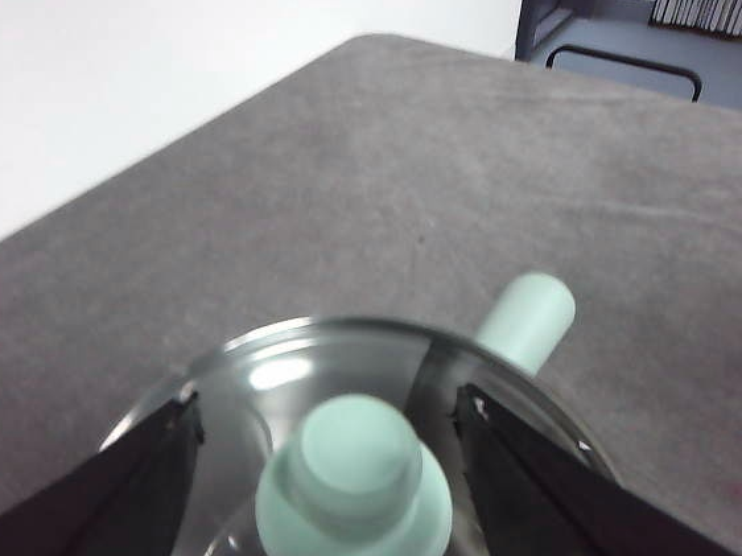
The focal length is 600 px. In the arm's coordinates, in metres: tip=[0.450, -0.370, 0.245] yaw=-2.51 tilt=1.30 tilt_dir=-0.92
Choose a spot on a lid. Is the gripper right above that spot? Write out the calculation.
Lid: pixel (256, 386)
Where the gripper would land: (341, 468)
Gap right in the picture ≈ -0.034 m
Gap up in the picture ≈ 0.069 m
Picture right, in the arm's axes = (cos(yaw), sin(yaw)) = (cos(-2.51), sin(-2.51)) = (-0.807, -0.590)
Picture up, in the arm's axes = (-sin(yaw), cos(yaw)) = (0.590, -0.807)
Move = gap right × picture right + gap up × picture up = -0.034 × (-0.807, -0.590) + 0.069 × (0.590, -0.807) = (0.068, -0.036) m
Goal = tip + move = (0.450, -0.370) + (0.068, -0.036) = (0.518, -0.406) m
Distance to move = √(0.068² + (-0.036)²) = 0.077 m
Lined up (within 0.02 m)? 0.077 ≥ 0.02, so no
